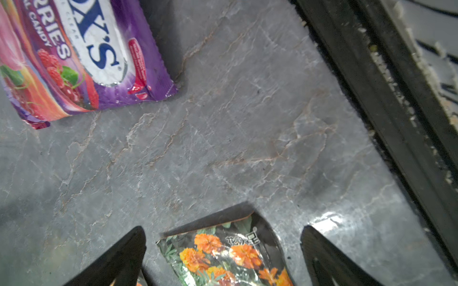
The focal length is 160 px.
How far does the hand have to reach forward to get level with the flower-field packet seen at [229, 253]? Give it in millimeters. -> 17 mm from the fingertips.
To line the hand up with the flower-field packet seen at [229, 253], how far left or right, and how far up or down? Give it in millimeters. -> Move 4 mm to the right and 48 mm down to align with the flower-field packet seen at [229, 253].
